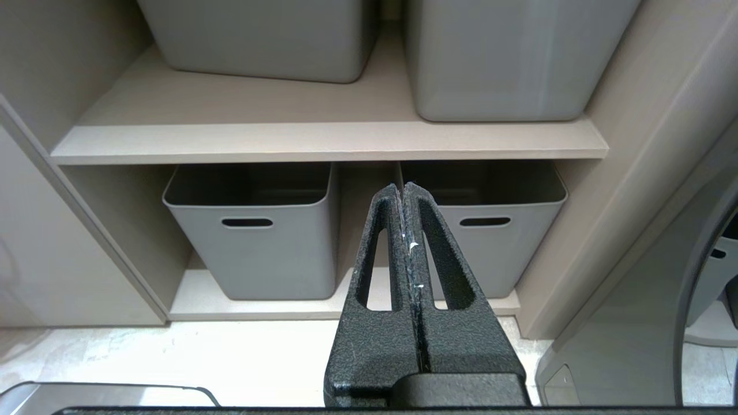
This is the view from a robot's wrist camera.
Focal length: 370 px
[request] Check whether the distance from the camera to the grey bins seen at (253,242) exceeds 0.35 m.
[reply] Yes
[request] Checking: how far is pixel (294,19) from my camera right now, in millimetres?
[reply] 514 mm
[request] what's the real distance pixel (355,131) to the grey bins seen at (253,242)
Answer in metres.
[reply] 0.26 m
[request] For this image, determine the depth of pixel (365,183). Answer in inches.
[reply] 36 in
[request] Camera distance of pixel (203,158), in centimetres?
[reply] 48 cm
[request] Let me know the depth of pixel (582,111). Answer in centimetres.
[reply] 51 cm
